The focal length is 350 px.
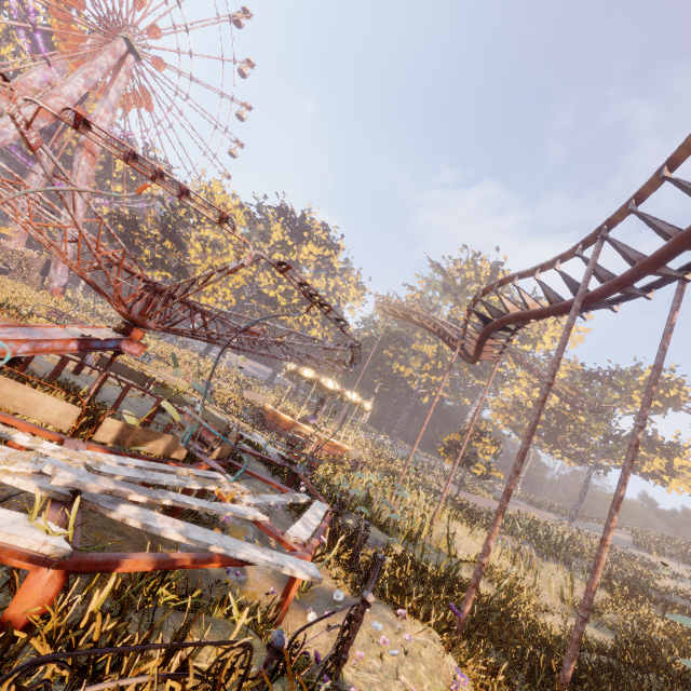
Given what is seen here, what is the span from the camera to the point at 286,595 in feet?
15.4

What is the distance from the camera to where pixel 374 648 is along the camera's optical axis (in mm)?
5367

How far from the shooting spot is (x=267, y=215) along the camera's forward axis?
164ft

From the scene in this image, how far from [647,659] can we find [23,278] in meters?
50.7

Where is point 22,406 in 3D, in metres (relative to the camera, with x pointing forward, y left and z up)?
(4.47, 4.18, -0.79)

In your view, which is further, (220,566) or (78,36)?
(78,36)

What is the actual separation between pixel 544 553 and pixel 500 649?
52.4 feet

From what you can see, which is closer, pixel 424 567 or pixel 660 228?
pixel 660 228

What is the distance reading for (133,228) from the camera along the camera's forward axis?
33.2m

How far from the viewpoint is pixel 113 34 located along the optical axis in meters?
36.8

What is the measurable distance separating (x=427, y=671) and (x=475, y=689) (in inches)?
43.3

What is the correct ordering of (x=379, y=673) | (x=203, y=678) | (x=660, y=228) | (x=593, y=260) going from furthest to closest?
(x=593, y=260) → (x=660, y=228) → (x=379, y=673) → (x=203, y=678)

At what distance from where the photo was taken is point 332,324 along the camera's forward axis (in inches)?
3098

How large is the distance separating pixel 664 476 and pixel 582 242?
1685 inches

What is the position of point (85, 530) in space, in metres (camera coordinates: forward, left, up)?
(4.00, 3.01, -2.14)

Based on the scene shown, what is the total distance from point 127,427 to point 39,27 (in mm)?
45064

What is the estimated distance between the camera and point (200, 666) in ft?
9.27

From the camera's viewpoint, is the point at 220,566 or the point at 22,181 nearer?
the point at 220,566

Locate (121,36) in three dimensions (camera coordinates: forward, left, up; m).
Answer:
(35.19, 22.82, 31.50)

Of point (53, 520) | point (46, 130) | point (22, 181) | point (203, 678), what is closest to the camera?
point (203, 678)

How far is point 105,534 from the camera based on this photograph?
413 centimetres

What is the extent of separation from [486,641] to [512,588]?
6.38m

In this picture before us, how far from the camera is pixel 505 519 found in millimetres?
25250
